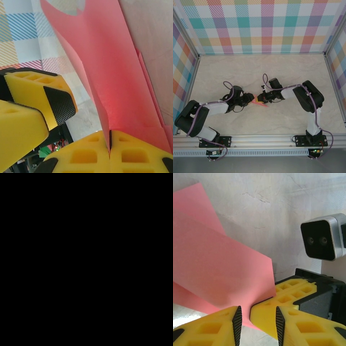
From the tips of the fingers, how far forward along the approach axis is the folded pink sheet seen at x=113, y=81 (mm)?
About 25 mm, forward only.
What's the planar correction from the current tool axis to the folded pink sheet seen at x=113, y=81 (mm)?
You'd go 2 mm right and 24 mm up.
